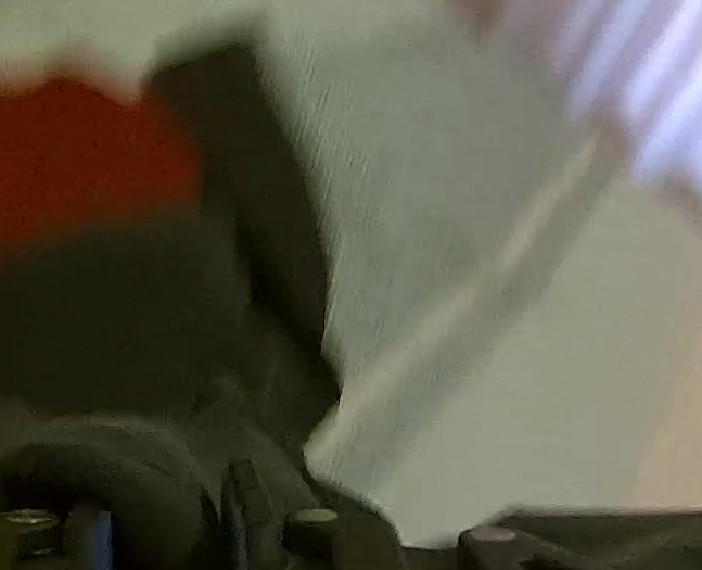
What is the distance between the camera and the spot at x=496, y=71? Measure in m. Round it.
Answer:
1.17 m
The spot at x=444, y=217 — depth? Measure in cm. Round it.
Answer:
84 cm
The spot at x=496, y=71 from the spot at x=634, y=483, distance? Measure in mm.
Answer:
669 mm
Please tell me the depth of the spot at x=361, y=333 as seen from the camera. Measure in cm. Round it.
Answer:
69 cm
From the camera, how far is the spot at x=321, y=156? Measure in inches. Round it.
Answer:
29 in
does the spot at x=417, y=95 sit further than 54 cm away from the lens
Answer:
Yes
